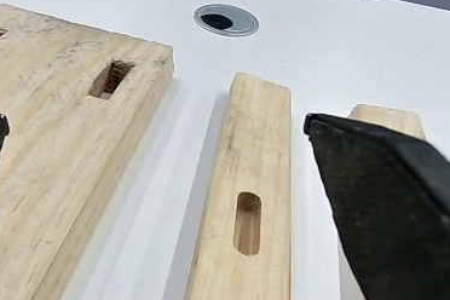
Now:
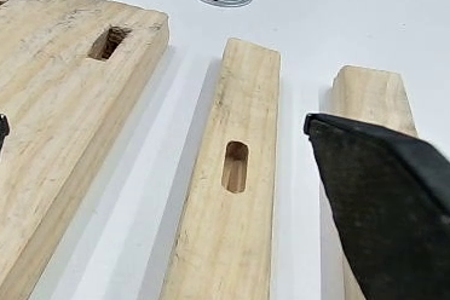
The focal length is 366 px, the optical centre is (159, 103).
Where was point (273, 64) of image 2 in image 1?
[284, 102]
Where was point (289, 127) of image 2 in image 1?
[302, 170]
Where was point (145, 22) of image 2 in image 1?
[149, 55]
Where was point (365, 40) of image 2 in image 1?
[377, 72]
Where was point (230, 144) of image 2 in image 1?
[241, 196]
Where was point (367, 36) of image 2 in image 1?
[378, 68]
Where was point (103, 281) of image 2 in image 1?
out of view
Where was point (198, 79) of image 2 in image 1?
[205, 115]
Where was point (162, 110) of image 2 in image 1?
[167, 151]
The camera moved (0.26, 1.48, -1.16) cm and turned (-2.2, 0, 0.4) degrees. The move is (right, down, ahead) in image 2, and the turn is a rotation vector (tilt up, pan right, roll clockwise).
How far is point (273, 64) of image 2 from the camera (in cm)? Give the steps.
Same point in image 1: (284, 102)
Lens distortion: small
Without the rotation = (284, 102) rotated by (2.2, 0, -0.4) degrees = (284, 87)
Shift in y = 87 − 64 = 23 px
Pixels from centre = 87 − 103 = -16 px
Depth = (focal length × move down − pixels from centre × move ahead) / shift = (366 × 1.48 − (-16) × (-1.16)) / 23 = (541.68 − 18.56) / 23 = 523.12 / 23 = 22.7 cm
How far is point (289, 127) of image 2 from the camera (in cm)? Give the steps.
Same point in image 1: (302, 170)
Lens distortion: small
Without the rotation = (302, 170) rotated by (2.2, 0, -0.4) degrees = (302, 155)
Shift in y = 155 − 127 = 28 px
Pixels from centre = 155 − 103 = 52 px
Depth = (focal length × move down − pixels from centre × move ahead) / shift = (366 × 1.48 − 52 × (-1.16)) / 28 = (541.68 − (-60.32)) / 28 = 602 / 28 = 21.5 cm
